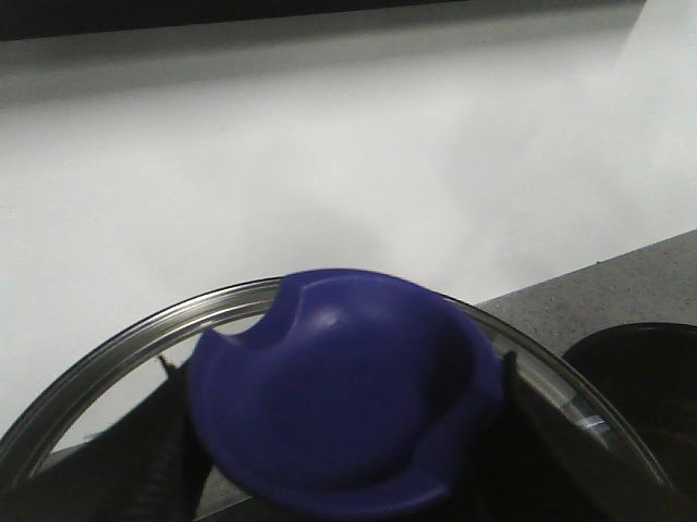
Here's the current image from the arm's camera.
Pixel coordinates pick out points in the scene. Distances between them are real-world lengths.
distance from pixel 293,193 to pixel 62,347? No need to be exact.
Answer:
19 centimetres
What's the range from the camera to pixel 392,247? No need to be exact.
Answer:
46 centimetres
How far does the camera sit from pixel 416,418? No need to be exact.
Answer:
10 centimetres
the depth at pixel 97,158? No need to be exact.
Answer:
32 centimetres
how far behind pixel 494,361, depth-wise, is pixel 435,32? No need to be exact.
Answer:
27 centimetres
